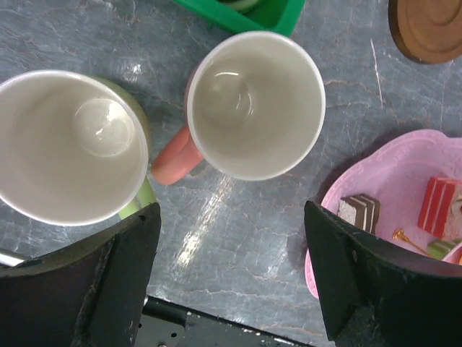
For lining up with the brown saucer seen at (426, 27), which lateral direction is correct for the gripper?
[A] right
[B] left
[A] right
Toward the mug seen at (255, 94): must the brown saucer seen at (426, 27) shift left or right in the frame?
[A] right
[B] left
[B] left
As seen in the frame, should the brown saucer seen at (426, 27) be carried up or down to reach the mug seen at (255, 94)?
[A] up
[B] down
[B] down
